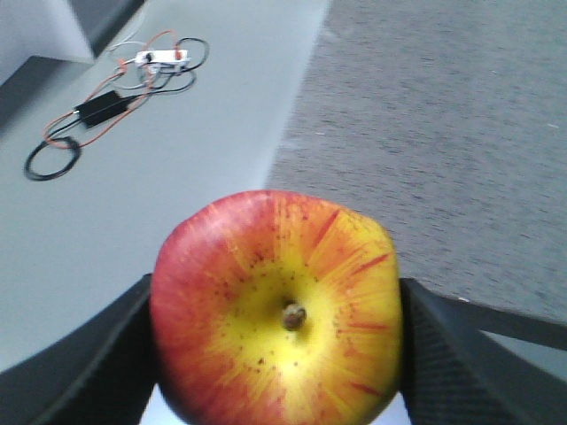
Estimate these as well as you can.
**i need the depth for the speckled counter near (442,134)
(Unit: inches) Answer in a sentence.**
The depth of the speckled counter near (442,134) is 16.5 inches.

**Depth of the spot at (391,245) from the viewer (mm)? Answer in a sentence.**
The spot at (391,245) sits 111 millimeters from the camera.

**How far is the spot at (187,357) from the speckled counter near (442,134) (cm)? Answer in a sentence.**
Measured point to point, the spot at (187,357) and the speckled counter near (442,134) are 39.2 centimeters apart.

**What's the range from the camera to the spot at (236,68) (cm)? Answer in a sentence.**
The camera sees the spot at (236,68) at a depth of 187.4 centimeters.

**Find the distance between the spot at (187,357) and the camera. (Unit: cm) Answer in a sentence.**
From the lens, the spot at (187,357) is about 7.7 centimeters away.

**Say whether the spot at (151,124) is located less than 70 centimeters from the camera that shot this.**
No.

